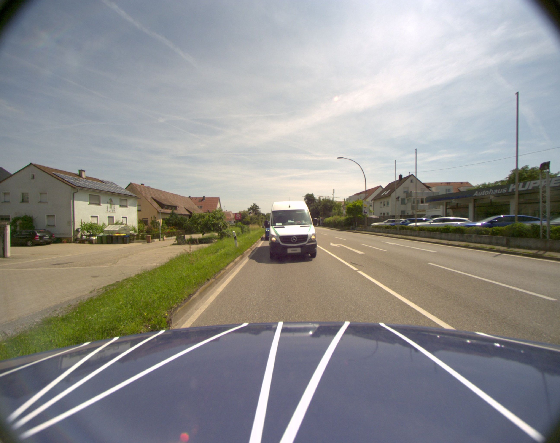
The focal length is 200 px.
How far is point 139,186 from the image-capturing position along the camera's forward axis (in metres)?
40.9

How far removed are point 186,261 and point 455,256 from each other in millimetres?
12359

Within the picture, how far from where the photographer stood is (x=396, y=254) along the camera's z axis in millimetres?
8999

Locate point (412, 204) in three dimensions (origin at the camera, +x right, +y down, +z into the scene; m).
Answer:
(28.63, -4.18, 42.80)

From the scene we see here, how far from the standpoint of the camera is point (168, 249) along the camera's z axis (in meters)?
17.1

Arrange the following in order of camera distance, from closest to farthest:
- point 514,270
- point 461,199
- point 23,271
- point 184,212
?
point 514,270 < point 23,271 < point 461,199 < point 184,212

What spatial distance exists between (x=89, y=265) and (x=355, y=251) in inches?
595

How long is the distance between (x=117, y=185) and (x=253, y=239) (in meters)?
31.1

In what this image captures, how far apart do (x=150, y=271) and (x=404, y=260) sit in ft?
36.3

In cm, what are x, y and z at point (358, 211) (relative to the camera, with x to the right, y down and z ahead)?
(1123, -180, 2865)

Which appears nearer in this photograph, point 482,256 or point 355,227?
point 482,256

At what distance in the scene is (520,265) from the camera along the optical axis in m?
6.39

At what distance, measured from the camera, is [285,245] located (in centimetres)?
751

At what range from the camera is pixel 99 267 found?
35.2 ft

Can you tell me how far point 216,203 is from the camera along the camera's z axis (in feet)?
246

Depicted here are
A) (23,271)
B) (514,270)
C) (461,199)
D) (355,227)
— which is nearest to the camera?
(514,270)

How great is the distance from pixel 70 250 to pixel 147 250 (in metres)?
7.52

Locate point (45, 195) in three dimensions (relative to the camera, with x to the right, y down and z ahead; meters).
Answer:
(-27.94, -3.35, 23.28)

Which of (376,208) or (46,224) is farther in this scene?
(376,208)

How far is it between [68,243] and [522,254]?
123 feet

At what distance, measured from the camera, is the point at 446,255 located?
28.0 feet

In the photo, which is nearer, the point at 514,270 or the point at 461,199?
the point at 514,270

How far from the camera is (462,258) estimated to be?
25.8 ft
